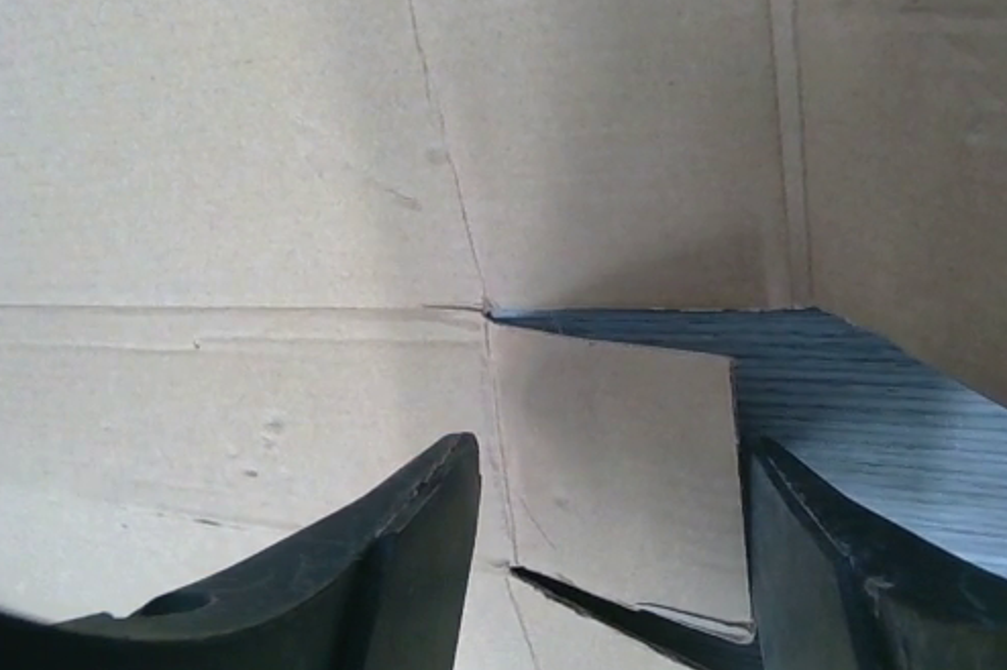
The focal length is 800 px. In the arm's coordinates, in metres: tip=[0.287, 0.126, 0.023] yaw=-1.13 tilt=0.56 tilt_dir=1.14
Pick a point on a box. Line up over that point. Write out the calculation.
Box: pixel (861, 86)
Where the gripper would land: (629, 410)
Offset right in the picture ≈ 0.037 m
Offset up in the picture ≈ 0.065 m
Picture right, in the arm's axes = (cos(yaw), sin(yaw)) = (cos(-1.13), sin(-1.13)) = (0.427, -0.904)
Picture up, in the arm's axes = (-sin(yaw), cos(yaw)) = (0.904, 0.427)
Move = offset right · picture right + offset up · picture up = 0.037 · (0.427, -0.904) + 0.065 · (0.904, 0.427) = (0.075, -0.006) m
Target = tip + move = (0.287, 0.126) + (0.075, -0.006) = (0.362, 0.120) m
Length of the move = √(0.075² + (-0.006)²) = 0.075 m
Lined up to begin with (within 0.02 m)? 0.075 ≥ 0.02, so no
